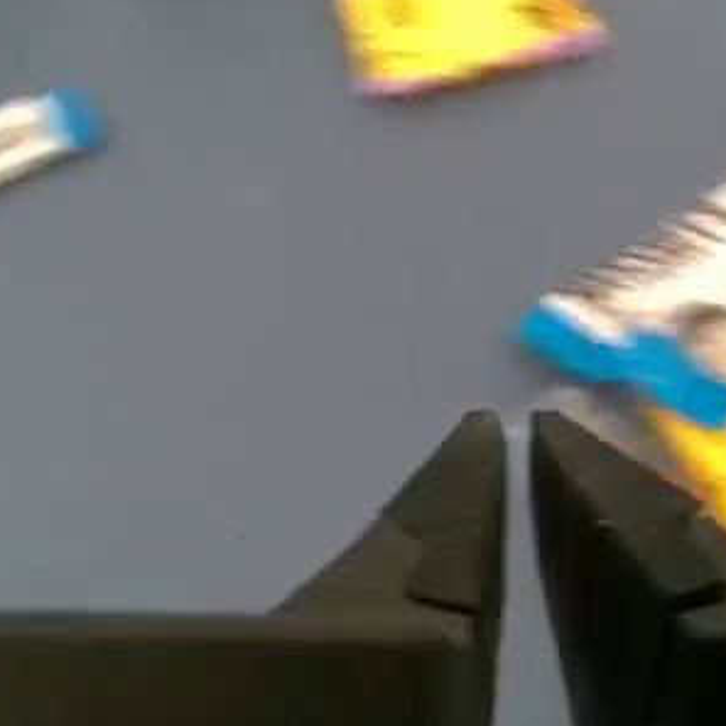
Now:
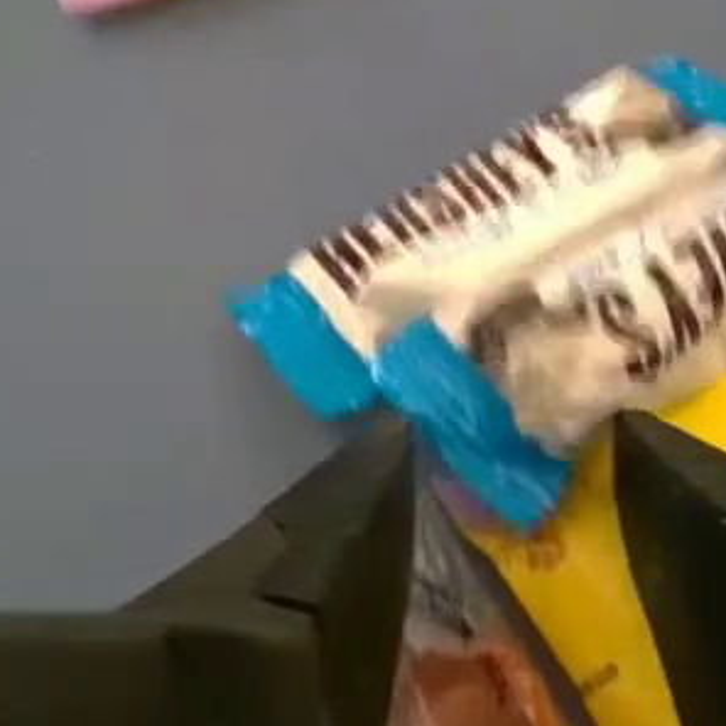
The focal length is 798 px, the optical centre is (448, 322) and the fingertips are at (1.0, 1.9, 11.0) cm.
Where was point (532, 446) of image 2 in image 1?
[717, 385]
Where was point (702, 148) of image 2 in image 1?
out of view
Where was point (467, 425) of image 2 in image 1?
[675, 378]
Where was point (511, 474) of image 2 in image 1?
[704, 400]
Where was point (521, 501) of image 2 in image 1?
[711, 413]
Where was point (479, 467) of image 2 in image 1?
[683, 398]
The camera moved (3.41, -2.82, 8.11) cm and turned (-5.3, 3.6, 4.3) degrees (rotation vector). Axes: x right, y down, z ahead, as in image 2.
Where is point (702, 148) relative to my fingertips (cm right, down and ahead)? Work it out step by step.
In image 1: out of view, so can't triangulate
Depth by eye ≈ 12.6 cm
Right of the camera = (x - centre x) · depth / focal length = (702 - 448) · 12.6 / 798 = 4.0 cm
Down from the camera = (y - centre y) · depth / focal length = (148 - 322) · 12.6 / 798 = -2.7 cm
From the fingertips = (right, down, depth) - fingertips = (4.0, -2.7, 12.6) - (1.0, 1.9, 11.0) = (3.0, -4.6, 1.6) cm
Is that point where the fingertips would close? no
